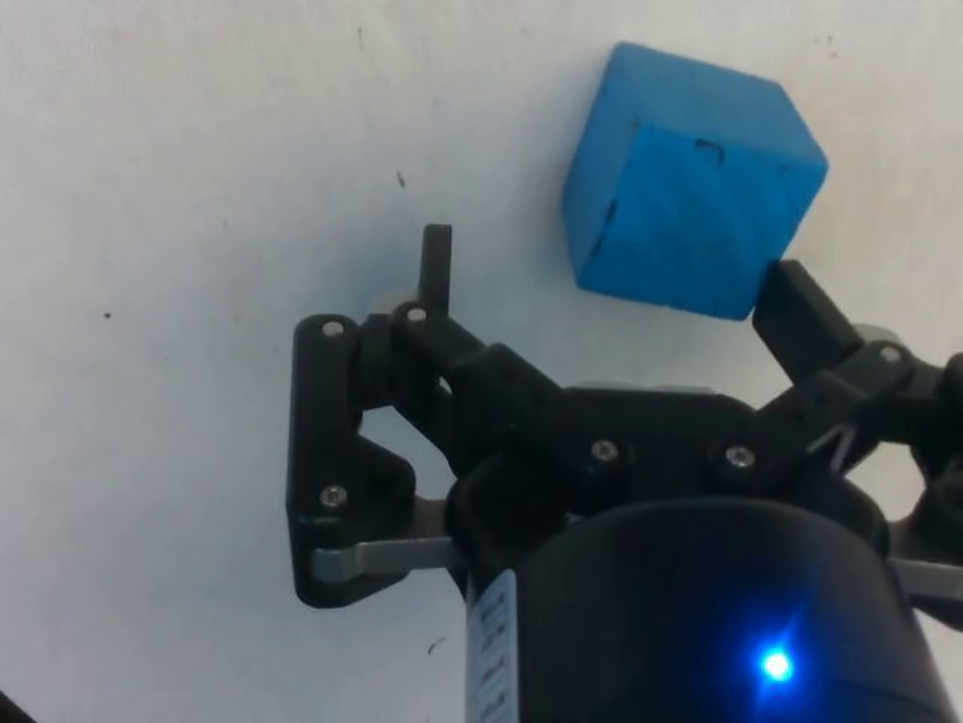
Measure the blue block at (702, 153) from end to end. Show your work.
Actual size ≈ 6.6 cm
Opposite edges: (659, 304), (726, 70)
Apparent size = sqrt((726 - 659)^2 + (304 - 70)^2) = 243 px
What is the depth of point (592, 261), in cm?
23.7
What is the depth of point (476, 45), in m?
0.251
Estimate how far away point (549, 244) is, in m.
0.291
